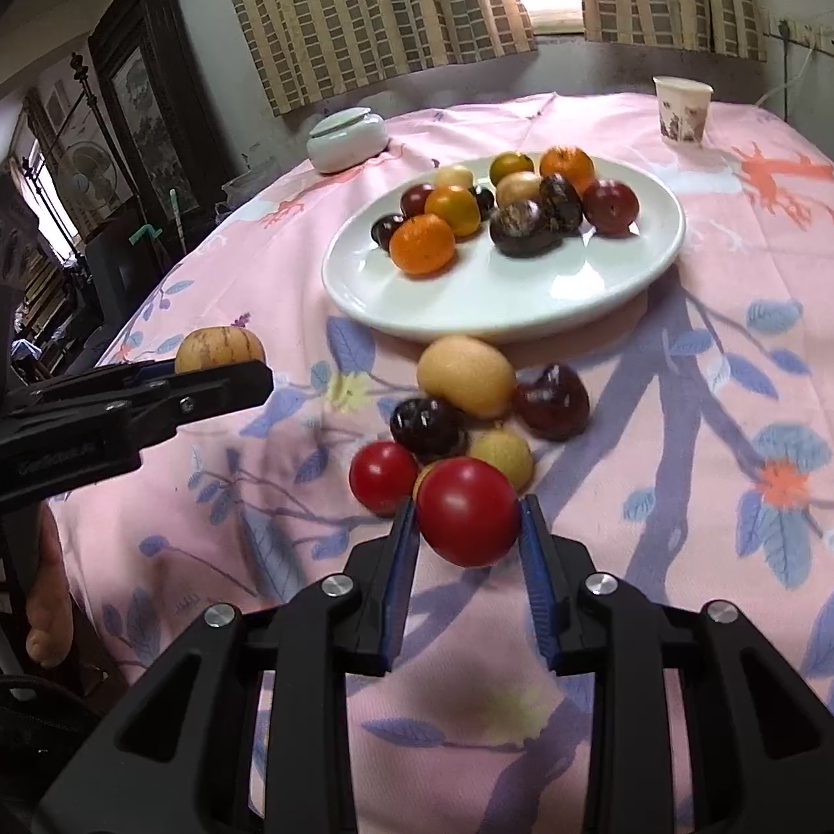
Is the large tan fruit seen at (x=209, y=347) or is the white oval plate the farther one from the camera?

The white oval plate

Need the closer of the red tomato seen at (x=467, y=503) and the paper cup to the camera.

The red tomato

Teleop here, how wide is the red tomato seen at (x=467, y=503) so I can set the jaws? I need it in centimetres. No need to be exact.

Around 3cm

